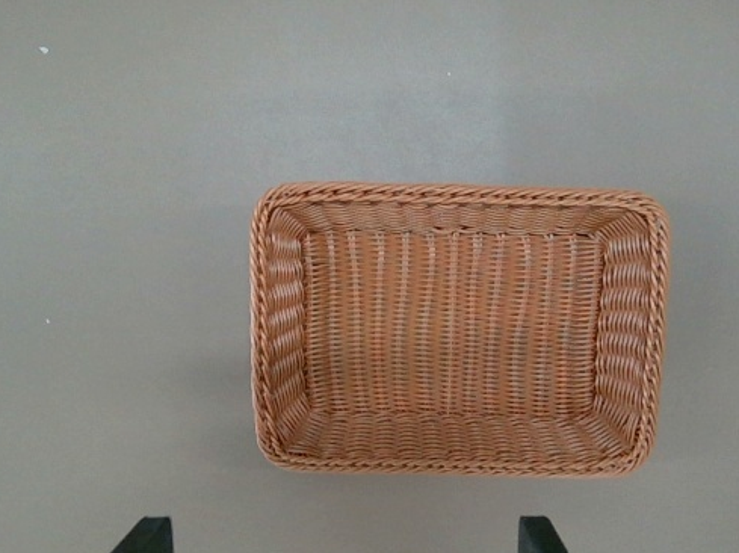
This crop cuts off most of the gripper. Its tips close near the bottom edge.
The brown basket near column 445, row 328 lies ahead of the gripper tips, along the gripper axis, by 38.0 centimetres.
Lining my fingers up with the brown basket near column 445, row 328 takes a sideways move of 6.6 centimetres to the right.
